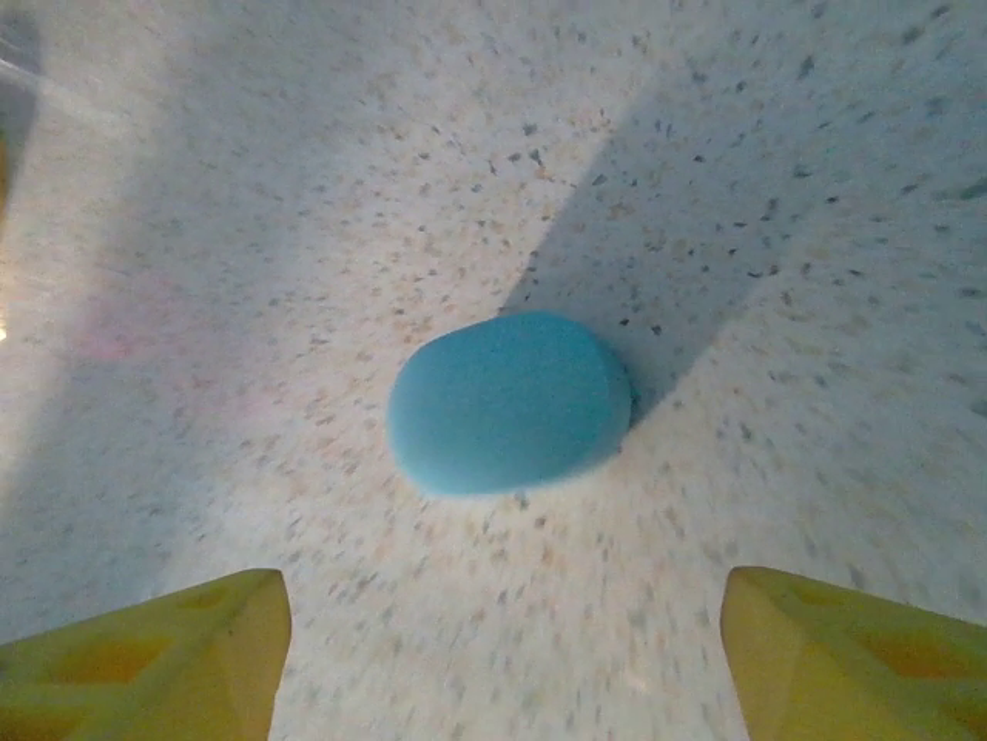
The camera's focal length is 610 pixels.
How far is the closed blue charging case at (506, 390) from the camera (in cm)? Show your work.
Physical size: about 4.0 cm
Opposite edges: (489, 319), (531, 487)
Size in the image = sqrt((531 - 489)^2 + (487 - 319)^2) = 173 px
Distance from the camera = focal length * physical size / size in the image = 610 * 4.0 / 173 = 14.1 cm
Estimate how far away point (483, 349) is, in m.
0.14
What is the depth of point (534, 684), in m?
0.15
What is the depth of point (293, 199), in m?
0.22
